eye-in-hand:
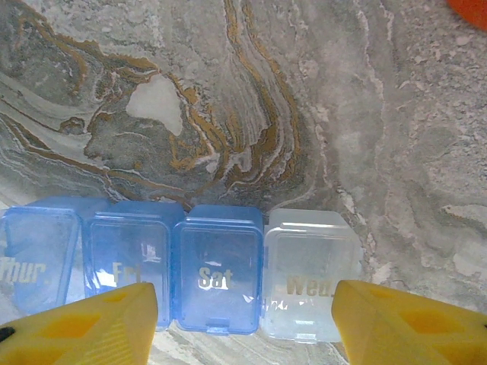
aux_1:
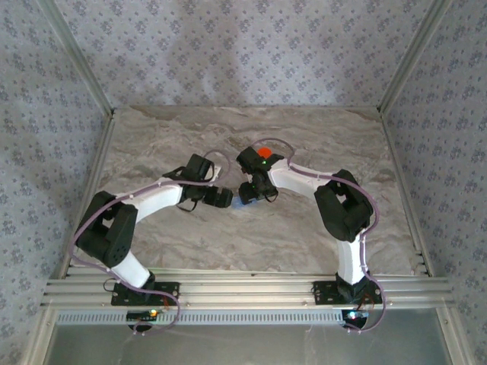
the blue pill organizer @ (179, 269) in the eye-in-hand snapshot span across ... 2.8 centimetres
